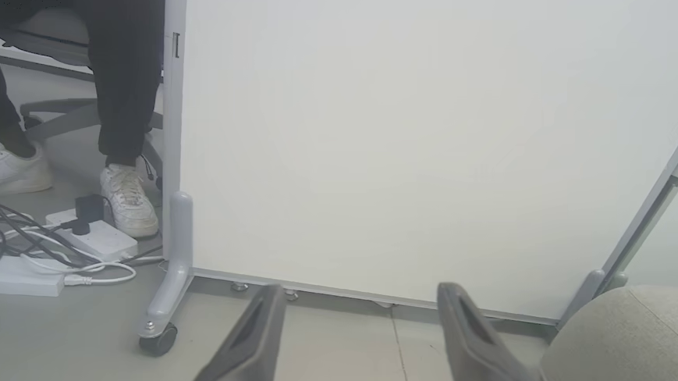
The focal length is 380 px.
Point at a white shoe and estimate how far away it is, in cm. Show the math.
Pixel: (133, 212)
Endpoints: (112, 164), (143, 237)
Size in pixels = sqrt((143 - 112)^2 + (237 - 164)^2) = 79 px
Actual size: about 20.4 cm
Depth = focal length * actual size / size in pixels = 380 * 20.4 / 79 = 98.1 cm
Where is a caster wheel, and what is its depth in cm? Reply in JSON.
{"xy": [154, 345], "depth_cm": 62.1}
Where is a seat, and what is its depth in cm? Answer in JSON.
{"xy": [50, 34], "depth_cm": 84.4}
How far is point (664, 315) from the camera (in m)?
0.52
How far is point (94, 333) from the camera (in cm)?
64.4
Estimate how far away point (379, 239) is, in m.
0.77
